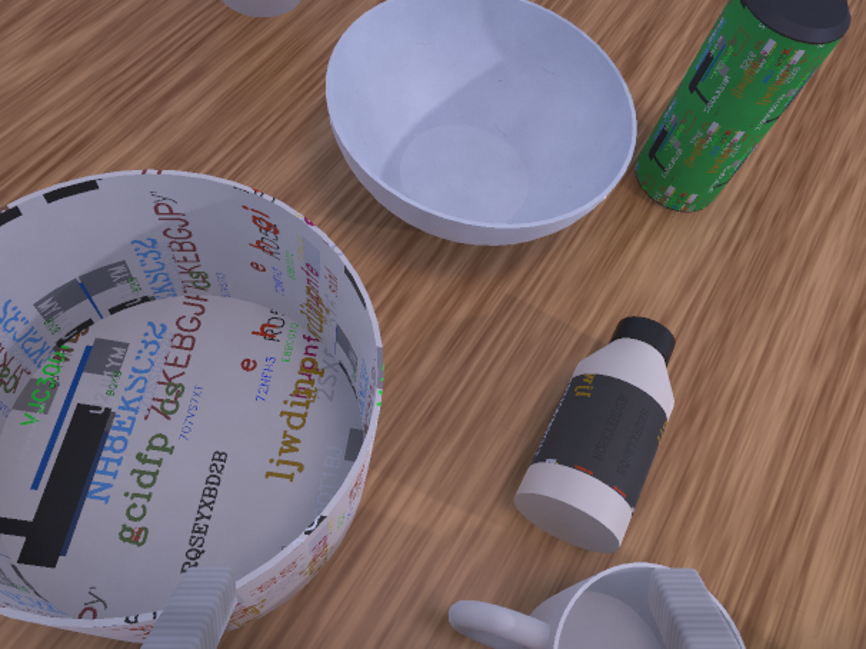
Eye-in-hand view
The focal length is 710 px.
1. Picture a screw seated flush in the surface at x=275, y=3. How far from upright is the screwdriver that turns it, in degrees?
90 degrees.
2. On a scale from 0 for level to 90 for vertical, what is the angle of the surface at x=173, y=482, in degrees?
0 degrees.
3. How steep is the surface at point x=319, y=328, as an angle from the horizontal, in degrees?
89 degrees.
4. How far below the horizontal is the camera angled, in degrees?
62 degrees.
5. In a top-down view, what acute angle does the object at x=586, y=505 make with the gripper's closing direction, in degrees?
63 degrees.
